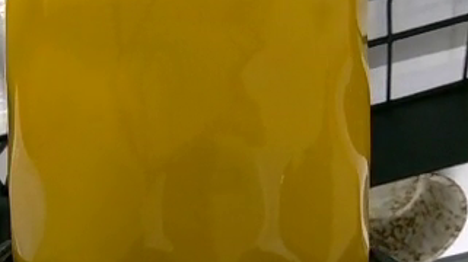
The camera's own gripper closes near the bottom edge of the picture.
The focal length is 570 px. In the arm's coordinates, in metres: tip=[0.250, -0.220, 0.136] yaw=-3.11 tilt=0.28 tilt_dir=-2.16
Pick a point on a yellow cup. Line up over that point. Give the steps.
Yellow cup: at (190, 98)
Where the gripper would land: (160, 53)
Offset right in the image: about -0.002 m
Offset up in the image: about 0.056 m (as if seen from straight overhead; perspective puts the point's pixel below the landing spot)
Image right, in the arm's axes = (cos(yaw), sin(yaw)) = (cos(-3.11), sin(-3.11)) = (-1.000, -0.032)
Image up, in the arm's axes = (-sin(yaw), cos(yaw)) = (0.032, -1.000)
Move = offset right * image right + offset up * image up = -0.002 * (-1.000, -0.032) + 0.056 * (0.032, -1.000) = (0.004, -0.056) m
New position = tip + move = (0.250, -0.220) + (0.004, -0.056) = (0.254, -0.276) m
Length of the move = sqrt(0.004^2 + (-0.056)^2) = 0.056 m
Lined up before moving (within 0.02 m)? 0.056 >= 0.02, so no
